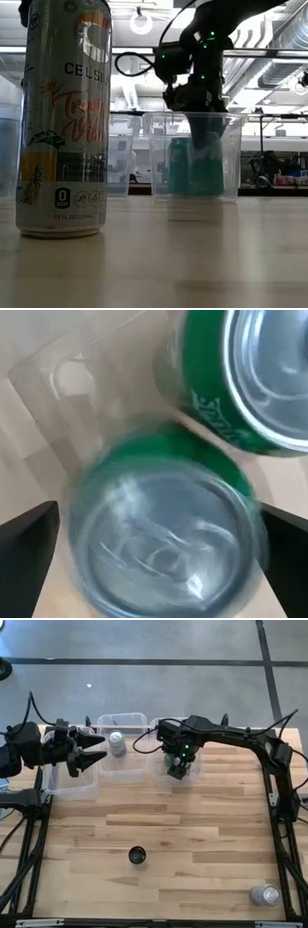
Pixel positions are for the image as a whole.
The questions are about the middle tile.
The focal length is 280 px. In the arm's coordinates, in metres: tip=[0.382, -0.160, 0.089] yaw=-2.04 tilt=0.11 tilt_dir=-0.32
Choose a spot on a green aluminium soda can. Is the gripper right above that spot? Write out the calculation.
Green aluminium soda can: at (168, 534)
Going straight down, the gripper lands at: (155, 511)
Offset right in the picture: about 0.002 m
Offset up in the picture: about 0.003 m
Picture right, in the arm's axes = (cos(yaw), sin(yaw)) = (cos(-2.04), sin(-2.04)) = (-0.452, -0.892)
Picture up, in the arm's axes = (-sin(yaw), cos(yaw)) = (0.892, -0.452)
Move = offset right * picture right + offset up * picture up = 0.002 * (-0.452, -0.892) + 0.003 * (0.892, -0.452) = (0.002, -0.003) m
Target = tip + move = (0.382, -0.160) + (0.002, -0.003) = (0.384, -0.163) m
Distance to move = sqrt(0.002^2 + (-0.003)^2) = 0.004 m
Lined up (within 0.02 m)? 0.004 < 0.02, so yes
